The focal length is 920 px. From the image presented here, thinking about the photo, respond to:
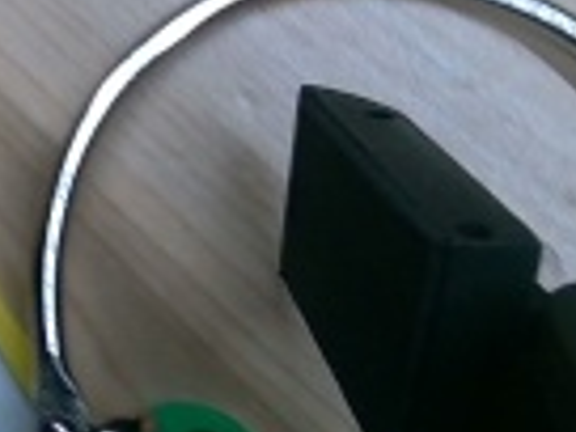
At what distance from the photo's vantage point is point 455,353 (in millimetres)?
78

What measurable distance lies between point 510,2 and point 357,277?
5.6 cm

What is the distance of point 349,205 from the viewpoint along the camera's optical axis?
86mm

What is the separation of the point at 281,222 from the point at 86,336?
0.092 ft

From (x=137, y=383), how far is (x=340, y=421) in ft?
0.081

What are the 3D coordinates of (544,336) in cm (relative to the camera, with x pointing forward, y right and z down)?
(7.4, 1.8, 0.8)

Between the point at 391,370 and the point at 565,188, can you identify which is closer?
the point at 391,370

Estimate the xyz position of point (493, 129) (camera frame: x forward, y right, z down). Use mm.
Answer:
(126, 25, -11)

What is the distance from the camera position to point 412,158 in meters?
0.085

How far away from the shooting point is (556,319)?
0.073 meters

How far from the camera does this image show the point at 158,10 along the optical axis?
0.117m

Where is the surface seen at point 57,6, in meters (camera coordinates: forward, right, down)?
(0.114, -0.029, -0.027)

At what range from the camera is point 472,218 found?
0.077 m

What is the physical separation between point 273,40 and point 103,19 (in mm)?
22

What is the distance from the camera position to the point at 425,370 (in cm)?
7.8

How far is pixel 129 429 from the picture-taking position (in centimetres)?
10.4

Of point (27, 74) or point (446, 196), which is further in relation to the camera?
point (27, 74)

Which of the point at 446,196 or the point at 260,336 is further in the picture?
the point at 260,336

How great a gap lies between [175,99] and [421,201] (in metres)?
0.046

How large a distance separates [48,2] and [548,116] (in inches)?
2.57

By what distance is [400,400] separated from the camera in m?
0.080
